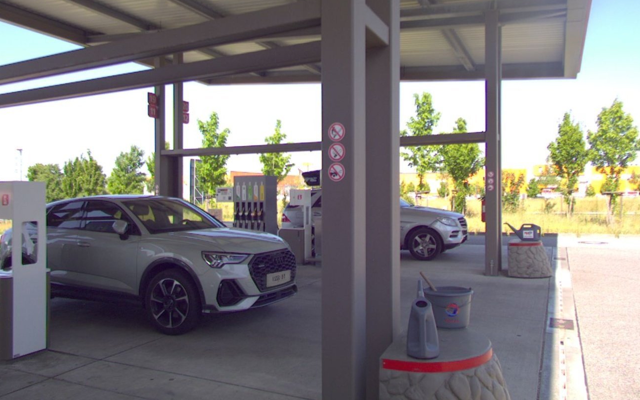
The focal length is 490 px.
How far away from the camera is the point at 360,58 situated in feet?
8.69

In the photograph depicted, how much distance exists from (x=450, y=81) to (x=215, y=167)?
1741cm

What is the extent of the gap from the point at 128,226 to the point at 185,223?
73 centimetres

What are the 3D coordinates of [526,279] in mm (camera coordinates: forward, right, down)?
(8576, 3464, 1291)

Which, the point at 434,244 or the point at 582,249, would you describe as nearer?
the point at 434,244

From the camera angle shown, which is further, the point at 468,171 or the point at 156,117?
the point at 468,171

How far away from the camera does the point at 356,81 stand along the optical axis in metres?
2.64

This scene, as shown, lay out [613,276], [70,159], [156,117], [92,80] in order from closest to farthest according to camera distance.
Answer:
[92,80] → [613,276] → [156,117] → [70,159]

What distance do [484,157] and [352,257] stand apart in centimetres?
2223

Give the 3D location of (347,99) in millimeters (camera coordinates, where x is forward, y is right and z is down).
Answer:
(2685, 146, -532)

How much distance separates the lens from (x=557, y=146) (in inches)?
1097

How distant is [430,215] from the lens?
11.4 meters

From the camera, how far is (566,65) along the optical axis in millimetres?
12853

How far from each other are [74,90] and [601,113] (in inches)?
880

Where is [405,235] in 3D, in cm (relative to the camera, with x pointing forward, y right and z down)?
(1158, 195, 80)

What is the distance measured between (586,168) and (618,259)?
17.4 metres

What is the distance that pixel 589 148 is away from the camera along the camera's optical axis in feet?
87.5

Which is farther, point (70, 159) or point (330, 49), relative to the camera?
point (70, 159)

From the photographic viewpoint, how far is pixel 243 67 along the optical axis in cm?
391

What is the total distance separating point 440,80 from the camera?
50.0 ft

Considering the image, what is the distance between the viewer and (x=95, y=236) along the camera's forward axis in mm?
5814

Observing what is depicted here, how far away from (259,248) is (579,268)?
24.0ft

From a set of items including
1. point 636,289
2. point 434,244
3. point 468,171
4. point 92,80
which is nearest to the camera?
point 92,80
